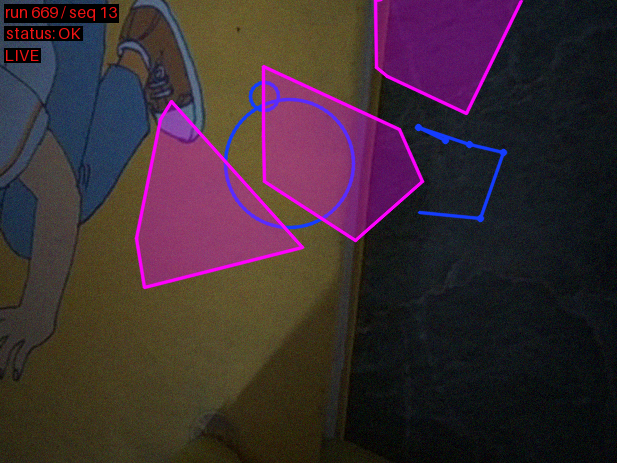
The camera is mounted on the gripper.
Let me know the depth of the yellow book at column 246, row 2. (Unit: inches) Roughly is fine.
around 3 inches
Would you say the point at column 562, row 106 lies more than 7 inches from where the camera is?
no
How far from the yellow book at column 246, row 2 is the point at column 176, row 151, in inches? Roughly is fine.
around 1 inch
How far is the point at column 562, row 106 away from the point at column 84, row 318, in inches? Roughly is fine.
around 3 inches
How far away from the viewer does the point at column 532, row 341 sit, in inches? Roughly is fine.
around 3 inches
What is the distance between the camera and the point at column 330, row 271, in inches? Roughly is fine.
around 3 inches
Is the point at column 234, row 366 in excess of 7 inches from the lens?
no
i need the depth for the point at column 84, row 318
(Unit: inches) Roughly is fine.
around 4 inches
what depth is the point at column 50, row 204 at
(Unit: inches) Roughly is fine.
around 4 inches
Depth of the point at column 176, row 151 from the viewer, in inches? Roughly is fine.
around 4 inches
